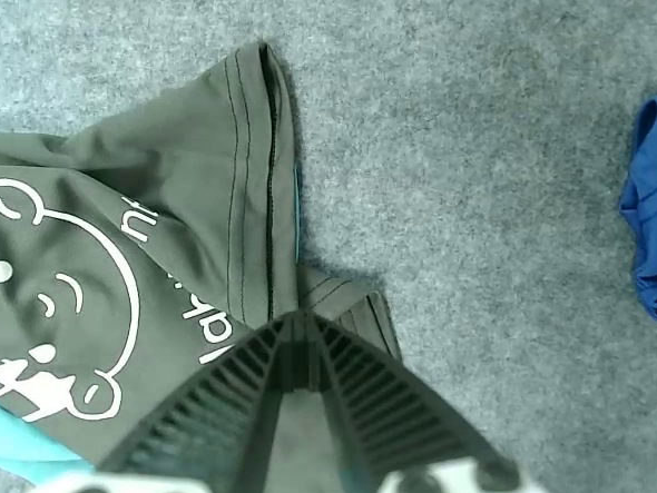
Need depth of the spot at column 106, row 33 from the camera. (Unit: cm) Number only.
25

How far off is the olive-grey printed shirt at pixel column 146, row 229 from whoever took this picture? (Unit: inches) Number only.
9

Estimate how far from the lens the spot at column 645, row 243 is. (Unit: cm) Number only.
23

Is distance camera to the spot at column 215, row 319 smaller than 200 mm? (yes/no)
No

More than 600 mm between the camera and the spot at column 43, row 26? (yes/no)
No

